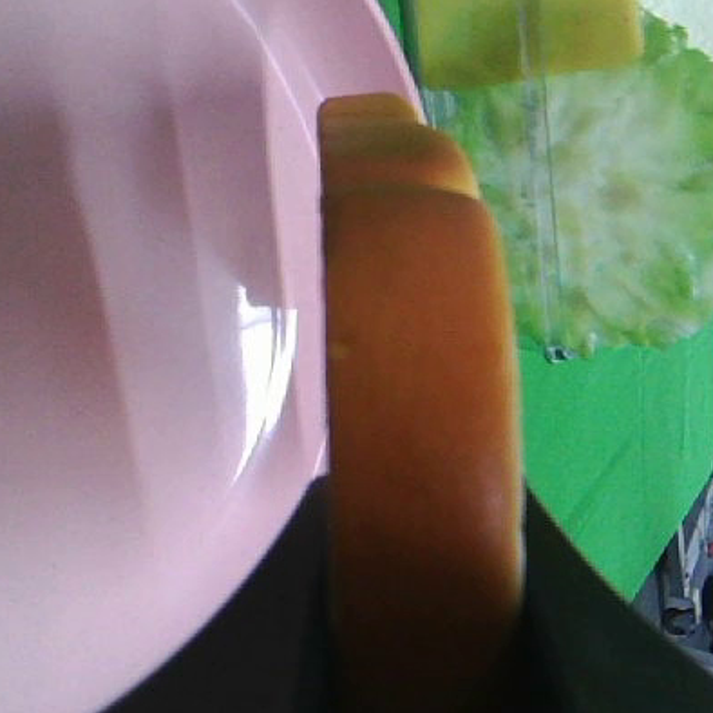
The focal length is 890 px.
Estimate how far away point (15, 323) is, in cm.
17.5
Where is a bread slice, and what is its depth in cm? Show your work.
Location: (420, 342)
Opposite edges: (330, 438), (518, 433)
Apparent span = √((518 − 330)² + (438 − 433)²) = 188 px
Physical span ≈ 1.7 cm
Depth = focal length × physical span ÷ apparent span = 890 × 1.7 ÷ 188 = 8.0 cm
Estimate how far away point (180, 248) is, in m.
0.209
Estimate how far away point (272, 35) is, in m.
0.222
